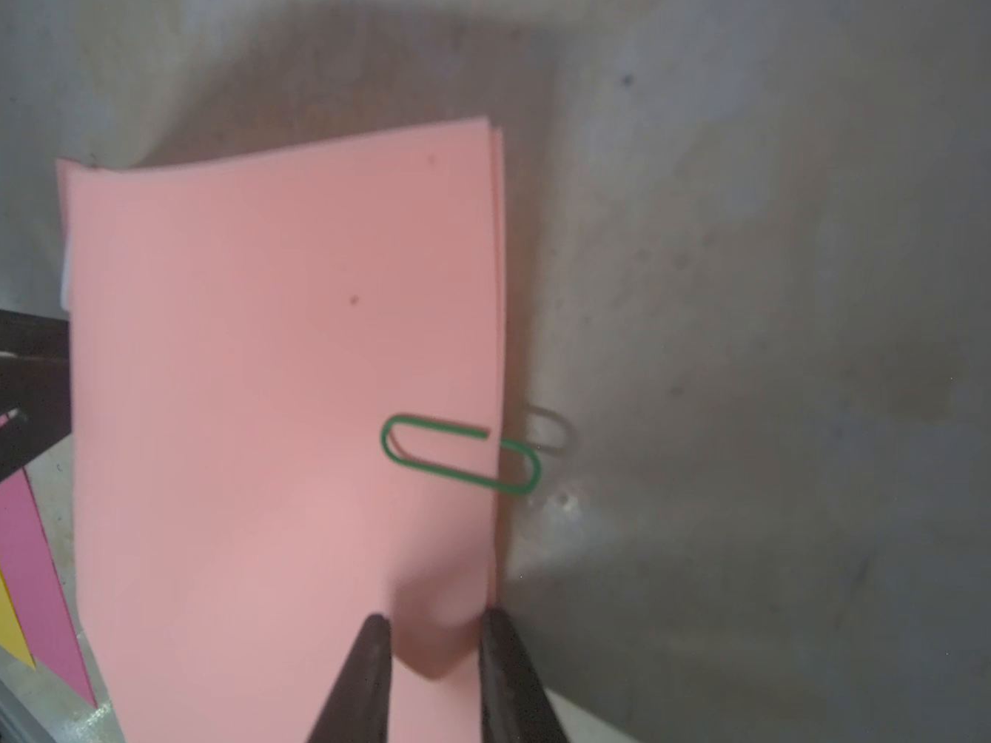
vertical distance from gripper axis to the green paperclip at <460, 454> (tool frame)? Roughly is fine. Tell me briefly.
Estimate: 4 centimeters up.
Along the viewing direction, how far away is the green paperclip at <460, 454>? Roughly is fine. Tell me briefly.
Roughly 8 centimeters.
